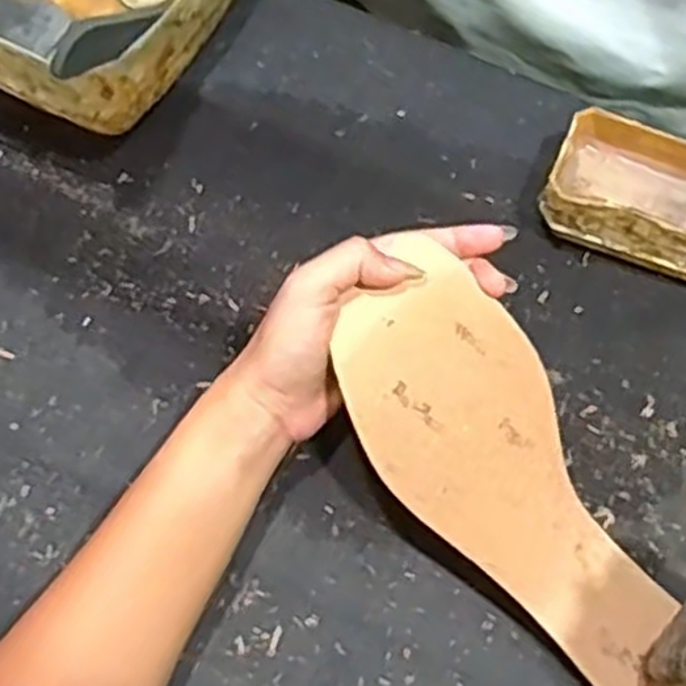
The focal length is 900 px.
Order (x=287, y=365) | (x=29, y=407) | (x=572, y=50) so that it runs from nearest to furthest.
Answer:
1. (x=287, y=365)
2. (x=29, y=407)
3. (x=572, y=50)

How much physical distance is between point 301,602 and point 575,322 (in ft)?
0.68

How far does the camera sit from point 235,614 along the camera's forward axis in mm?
420

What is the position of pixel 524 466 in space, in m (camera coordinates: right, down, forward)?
(0.079, 0.053, 0.390)

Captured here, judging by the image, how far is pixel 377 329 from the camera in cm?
39.0

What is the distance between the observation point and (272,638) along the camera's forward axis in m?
0.41

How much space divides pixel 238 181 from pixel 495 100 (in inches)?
6.28

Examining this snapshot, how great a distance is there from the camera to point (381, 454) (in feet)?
1.26

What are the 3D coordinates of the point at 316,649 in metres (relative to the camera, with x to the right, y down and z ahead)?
(-0.010, 0.133, 0.412)

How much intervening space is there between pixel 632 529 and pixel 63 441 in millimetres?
276

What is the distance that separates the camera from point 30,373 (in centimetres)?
46.7

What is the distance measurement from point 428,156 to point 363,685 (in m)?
0.28

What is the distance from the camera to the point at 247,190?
1.752 ft

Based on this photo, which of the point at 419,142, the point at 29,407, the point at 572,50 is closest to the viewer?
the point at 29,407

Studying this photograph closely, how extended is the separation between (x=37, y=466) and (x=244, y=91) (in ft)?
0.78

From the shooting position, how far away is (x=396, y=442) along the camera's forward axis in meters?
0.39

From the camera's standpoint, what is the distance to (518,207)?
494mm

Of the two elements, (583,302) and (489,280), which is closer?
(489,280)

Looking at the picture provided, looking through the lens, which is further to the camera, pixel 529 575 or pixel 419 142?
pixel 419 142

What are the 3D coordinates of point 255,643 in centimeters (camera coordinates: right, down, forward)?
(-3.7, 13.0, 41.5)

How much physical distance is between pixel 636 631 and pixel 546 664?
4.2 cm

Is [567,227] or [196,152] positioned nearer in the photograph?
[567,227]

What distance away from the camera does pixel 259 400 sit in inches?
15.40
